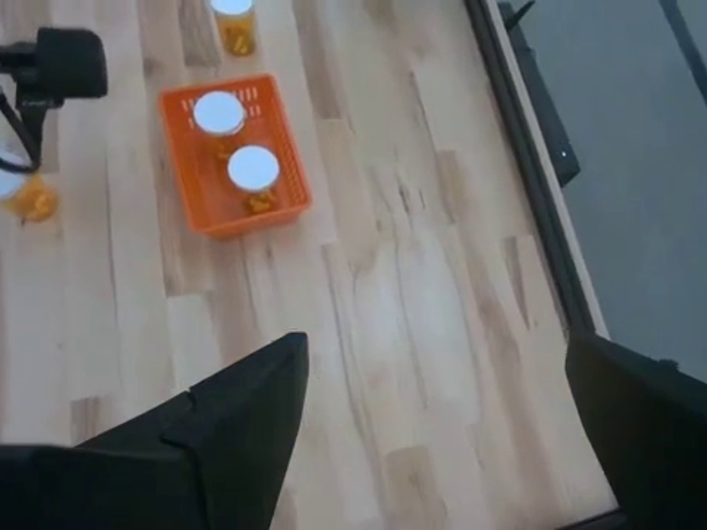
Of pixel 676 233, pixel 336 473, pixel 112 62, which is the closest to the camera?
pixel 336 473

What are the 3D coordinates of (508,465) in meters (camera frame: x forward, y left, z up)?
(0.455, -0.152, -0.197)

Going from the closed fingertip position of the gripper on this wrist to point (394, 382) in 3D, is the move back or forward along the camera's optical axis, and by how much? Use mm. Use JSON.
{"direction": "forward", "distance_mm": 362}

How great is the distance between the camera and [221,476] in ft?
0.221

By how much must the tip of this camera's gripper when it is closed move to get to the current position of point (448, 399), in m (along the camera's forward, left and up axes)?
(0.361, -0.076, -0.115)

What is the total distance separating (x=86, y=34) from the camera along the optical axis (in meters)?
0.369

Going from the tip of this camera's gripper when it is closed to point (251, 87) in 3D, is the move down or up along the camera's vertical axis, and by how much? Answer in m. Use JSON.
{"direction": "up", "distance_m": 0.198}

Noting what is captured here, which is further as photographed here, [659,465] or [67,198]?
[67,198]

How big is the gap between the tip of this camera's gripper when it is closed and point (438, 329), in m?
0.390

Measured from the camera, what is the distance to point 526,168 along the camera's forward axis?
543 millimetres

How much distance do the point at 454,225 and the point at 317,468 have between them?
0.285 meters

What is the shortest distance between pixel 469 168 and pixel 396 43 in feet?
0.610

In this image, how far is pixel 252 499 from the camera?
7.8cm

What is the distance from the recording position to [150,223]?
1.622 ft

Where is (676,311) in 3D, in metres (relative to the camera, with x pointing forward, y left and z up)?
(1.413, -1.013, -0.145)

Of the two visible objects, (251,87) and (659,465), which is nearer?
(659,465)

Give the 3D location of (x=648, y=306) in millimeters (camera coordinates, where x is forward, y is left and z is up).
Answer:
(1408, -916, -130)

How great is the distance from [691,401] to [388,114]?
0.531m

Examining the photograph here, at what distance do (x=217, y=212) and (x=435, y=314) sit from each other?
0.247 m

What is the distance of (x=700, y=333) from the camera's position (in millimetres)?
1400

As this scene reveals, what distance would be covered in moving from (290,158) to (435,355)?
243 millimetres

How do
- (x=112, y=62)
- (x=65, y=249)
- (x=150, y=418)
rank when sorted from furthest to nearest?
(x=112, y=62) > (x=65, y=249) > (x=150, y=418)

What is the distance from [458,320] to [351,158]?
214mm

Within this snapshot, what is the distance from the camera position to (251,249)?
19.55 inches

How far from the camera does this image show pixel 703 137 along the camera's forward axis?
1.628 m

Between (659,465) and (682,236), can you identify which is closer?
(659,465)

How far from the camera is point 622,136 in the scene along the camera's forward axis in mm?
1591
